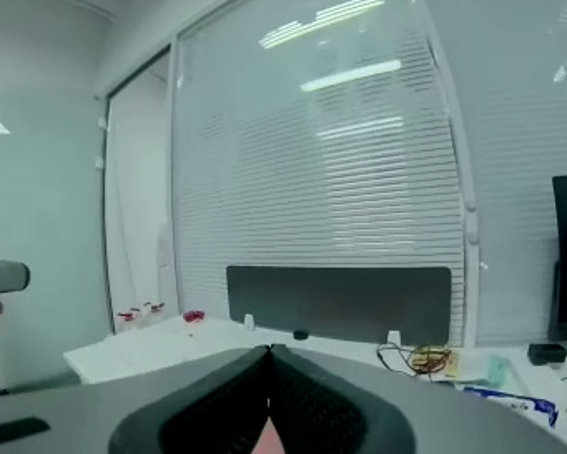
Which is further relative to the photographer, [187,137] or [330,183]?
[187,137]

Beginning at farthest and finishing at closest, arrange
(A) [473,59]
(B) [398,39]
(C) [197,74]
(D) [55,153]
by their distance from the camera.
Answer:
(D) [55,153], (C) [197,74], (B) [398,39], (A) [473,59]

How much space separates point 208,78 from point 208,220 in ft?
2.299

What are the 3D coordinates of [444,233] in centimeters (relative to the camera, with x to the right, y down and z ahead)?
(47.1, 2.1, 66.5)

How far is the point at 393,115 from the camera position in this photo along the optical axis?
0.725m

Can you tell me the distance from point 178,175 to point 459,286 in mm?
1247

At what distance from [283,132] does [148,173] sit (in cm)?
119.9

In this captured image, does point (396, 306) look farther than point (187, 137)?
No

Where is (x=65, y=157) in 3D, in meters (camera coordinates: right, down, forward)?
(-1.567, -0.501, 1.416)

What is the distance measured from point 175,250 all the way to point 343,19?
1.258 metres

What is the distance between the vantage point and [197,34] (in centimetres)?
114.5

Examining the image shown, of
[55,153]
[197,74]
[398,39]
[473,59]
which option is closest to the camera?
[473,59]

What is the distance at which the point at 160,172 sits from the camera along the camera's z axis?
1.541 m

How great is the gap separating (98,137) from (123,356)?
5.618 feet

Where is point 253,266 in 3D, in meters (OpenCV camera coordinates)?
(-0.111, 0.150, 0.926)

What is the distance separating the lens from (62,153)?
4.585 ft

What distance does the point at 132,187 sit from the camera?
5.698 feet

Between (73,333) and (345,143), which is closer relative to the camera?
(345,143)

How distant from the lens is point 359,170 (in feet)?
2.565

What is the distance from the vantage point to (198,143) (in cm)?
111.8

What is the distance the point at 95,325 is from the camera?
1526 millimetres

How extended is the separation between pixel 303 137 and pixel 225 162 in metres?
0.368

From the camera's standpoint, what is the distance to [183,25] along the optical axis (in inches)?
45.37
